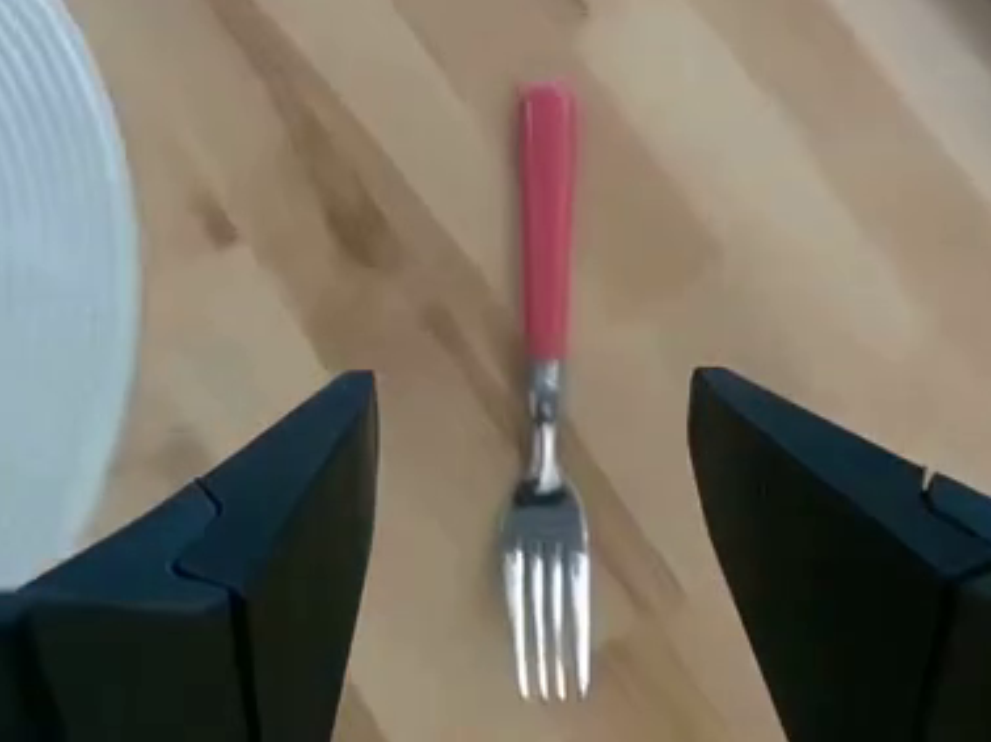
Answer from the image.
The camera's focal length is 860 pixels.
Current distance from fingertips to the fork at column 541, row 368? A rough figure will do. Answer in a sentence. Distance from the claw tips to the fork at column 541, row 368 is estimated at 17 centimeters.
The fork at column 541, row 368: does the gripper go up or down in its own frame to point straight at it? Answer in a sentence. In the gripper frame, the vertical direction toward the fork at column 541, row 368 is down.
